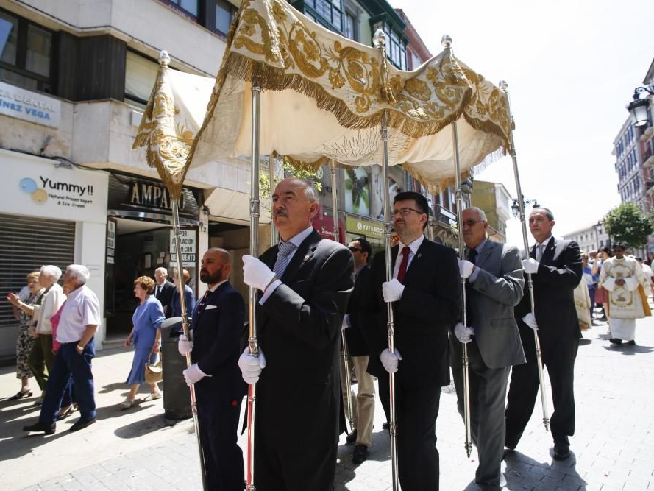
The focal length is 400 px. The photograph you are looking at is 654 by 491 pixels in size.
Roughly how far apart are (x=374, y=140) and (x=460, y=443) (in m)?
3.27

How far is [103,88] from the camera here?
10.1 m

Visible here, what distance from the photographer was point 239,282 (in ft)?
52.4

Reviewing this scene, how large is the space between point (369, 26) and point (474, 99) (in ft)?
67.8

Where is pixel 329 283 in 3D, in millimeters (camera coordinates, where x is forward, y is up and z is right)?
(2143, -205, 16)

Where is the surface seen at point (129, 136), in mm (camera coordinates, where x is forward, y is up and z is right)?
(10112, 2749, -4975)

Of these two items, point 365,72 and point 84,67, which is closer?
point 365,72

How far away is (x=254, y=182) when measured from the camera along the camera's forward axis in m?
2.48

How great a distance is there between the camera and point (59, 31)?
32.7ft

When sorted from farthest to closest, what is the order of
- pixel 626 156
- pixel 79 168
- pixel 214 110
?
pixel 626 156 > pixel 79 168 > pixel 214 110

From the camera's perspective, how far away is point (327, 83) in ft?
9.16

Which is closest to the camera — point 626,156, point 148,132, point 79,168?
point 148,132

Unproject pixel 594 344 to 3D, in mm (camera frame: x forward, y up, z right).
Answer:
(9299, -2310, 6260)

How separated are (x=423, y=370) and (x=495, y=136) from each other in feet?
10.1

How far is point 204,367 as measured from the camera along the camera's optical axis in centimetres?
298

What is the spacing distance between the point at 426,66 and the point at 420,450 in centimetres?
298

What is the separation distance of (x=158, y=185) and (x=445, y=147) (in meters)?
9.43

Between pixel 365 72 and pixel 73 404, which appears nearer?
pixel 365 72

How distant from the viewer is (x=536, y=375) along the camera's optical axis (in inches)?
149

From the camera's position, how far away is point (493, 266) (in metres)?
3.35

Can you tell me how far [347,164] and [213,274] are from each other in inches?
92.3

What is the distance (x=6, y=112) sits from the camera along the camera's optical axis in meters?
8.64

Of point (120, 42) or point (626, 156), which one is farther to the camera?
point (626, 156)
